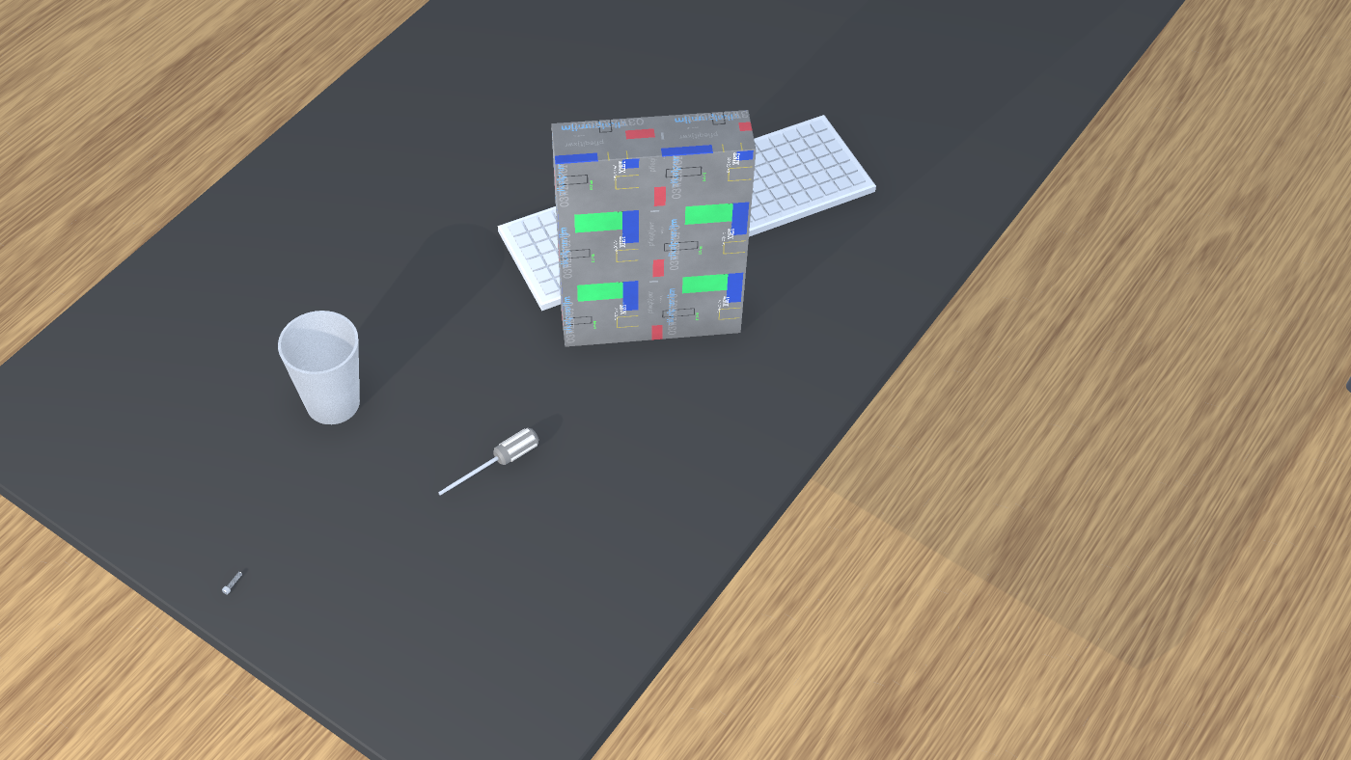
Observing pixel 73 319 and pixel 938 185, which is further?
pixel 938 185

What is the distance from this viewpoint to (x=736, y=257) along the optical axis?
6.016 ft

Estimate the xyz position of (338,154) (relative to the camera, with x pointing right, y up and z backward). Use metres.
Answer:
(-0.408, 0.273, -2.089)

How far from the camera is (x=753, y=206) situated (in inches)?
80.00

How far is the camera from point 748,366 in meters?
1.915

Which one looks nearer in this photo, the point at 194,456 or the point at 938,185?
the point at 194,456

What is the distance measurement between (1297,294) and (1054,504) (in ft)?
2.061

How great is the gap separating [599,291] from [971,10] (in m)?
0.736

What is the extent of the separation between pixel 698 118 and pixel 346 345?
44.9 centimetres

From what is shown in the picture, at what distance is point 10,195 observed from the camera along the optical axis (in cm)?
297.5

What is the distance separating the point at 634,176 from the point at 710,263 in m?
0.167

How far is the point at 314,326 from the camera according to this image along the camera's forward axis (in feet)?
5.974

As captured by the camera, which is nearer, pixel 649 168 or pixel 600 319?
pixel 649 168

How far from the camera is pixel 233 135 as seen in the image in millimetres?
3069

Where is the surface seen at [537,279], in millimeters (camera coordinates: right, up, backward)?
(-156, 115, -1960)

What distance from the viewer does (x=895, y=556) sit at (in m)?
2.591

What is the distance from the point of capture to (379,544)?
5.815 ft
